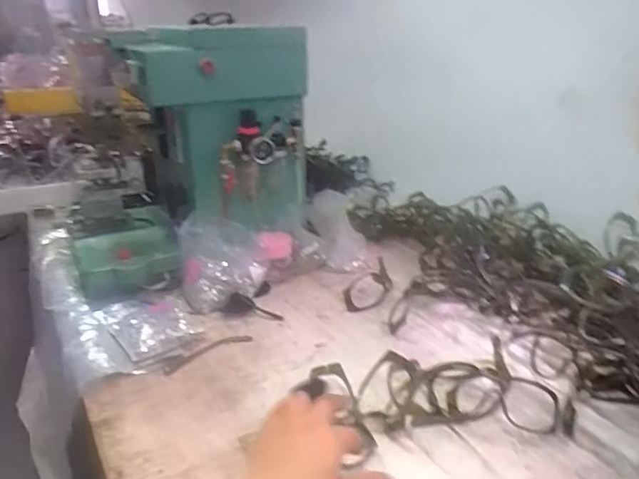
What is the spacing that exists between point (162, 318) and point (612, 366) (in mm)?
597

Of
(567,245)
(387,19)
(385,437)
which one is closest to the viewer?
(385,437)

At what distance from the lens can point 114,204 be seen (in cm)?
100.1

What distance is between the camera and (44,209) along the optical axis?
3.680 feet

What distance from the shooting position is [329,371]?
0.65 metres

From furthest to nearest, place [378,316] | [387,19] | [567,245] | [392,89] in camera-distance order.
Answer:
[392,89] > [387,19] > [567,245] > [378,316]

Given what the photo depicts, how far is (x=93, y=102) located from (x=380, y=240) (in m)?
0.57

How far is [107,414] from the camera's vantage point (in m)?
0.63

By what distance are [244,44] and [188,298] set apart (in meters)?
0.40

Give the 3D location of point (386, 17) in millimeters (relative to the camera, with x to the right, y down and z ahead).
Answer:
(156, -515, 1233)

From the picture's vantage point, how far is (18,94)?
116.8 centimetres

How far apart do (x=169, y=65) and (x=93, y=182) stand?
0.30 meters

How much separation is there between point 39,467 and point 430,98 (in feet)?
4.16

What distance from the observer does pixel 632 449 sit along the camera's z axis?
0.56m

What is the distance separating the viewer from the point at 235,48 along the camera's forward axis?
79.7 cm

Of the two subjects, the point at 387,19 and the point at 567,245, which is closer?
the point at 567,245

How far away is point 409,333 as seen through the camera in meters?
0.77

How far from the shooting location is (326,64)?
125.0 cm

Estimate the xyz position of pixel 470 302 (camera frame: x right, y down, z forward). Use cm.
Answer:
(24.4, 10.2, 86.1)

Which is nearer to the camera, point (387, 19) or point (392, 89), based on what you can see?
point (387, 19)

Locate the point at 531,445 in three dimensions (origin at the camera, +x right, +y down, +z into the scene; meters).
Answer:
(0.230, 0.223, 0.576)

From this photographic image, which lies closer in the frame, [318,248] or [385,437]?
[385,437]

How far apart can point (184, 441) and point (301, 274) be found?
40.4cm
